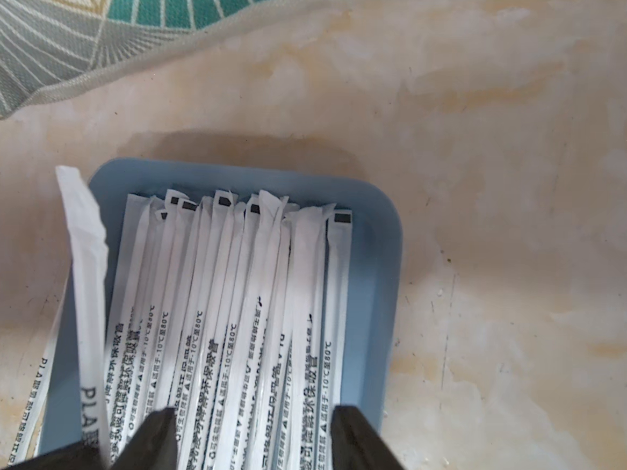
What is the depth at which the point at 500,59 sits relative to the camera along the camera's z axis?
231 mm

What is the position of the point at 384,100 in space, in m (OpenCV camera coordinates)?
(0.042, -0.078, 0.236)

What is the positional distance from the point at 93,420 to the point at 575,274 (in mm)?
235

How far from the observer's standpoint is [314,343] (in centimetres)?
21.3

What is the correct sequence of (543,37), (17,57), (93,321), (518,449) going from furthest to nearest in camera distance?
(543,37), (518,449), (17,57), (93,321)

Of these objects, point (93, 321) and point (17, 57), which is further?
point (17, 57)

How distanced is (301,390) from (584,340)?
144 millimetres

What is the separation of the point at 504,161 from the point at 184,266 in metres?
0.198

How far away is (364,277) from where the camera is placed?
0.729ft

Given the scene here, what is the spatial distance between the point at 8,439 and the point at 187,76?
0.286 m

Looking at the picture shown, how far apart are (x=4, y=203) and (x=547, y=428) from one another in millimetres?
391

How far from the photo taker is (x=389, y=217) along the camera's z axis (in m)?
0.197

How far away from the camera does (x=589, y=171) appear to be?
0.219m

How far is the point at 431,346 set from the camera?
8.50 inches

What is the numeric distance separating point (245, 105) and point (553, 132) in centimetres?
17.9

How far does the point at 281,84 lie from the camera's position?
0.245 meters

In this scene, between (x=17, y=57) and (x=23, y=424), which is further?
(x=23, y=424)

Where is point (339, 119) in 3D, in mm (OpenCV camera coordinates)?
(15, -69, 238)

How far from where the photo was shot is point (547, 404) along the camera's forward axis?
207 mm

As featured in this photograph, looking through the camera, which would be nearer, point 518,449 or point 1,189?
point 518,449

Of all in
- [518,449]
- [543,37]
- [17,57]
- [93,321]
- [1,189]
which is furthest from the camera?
[1,189]

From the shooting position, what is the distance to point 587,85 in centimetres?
22.5

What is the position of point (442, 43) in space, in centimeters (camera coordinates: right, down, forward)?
(7.5, -10.8, 23.6)
